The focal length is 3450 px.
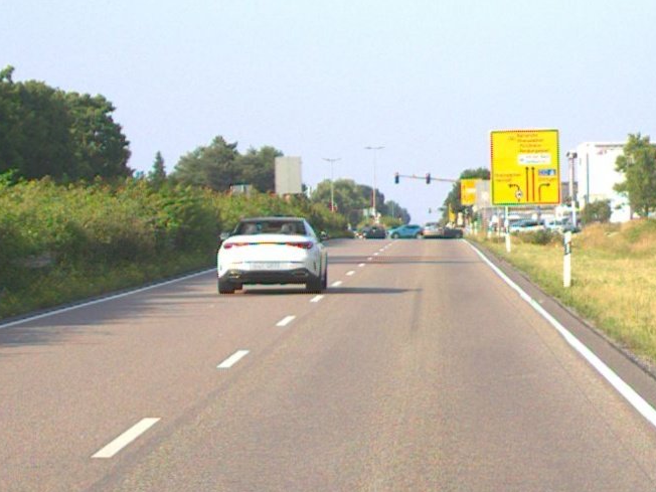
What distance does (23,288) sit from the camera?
5092cm

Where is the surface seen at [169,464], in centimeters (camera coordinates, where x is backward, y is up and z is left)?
(-2016, -126, 92)

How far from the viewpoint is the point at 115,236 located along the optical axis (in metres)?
64.4

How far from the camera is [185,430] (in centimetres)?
2347

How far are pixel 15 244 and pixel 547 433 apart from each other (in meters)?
26.9

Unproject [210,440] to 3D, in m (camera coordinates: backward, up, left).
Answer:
(-22.32, -1.25, 0.76)

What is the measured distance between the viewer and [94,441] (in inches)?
877

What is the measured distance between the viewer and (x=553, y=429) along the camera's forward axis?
23.7 meters

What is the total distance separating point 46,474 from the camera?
19364mm

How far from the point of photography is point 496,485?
18.8 meters

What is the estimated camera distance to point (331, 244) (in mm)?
60833

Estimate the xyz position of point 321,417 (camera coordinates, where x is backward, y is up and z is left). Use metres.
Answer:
(-25.02, -1.23, 0.05)

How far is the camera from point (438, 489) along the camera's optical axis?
18.7 metres
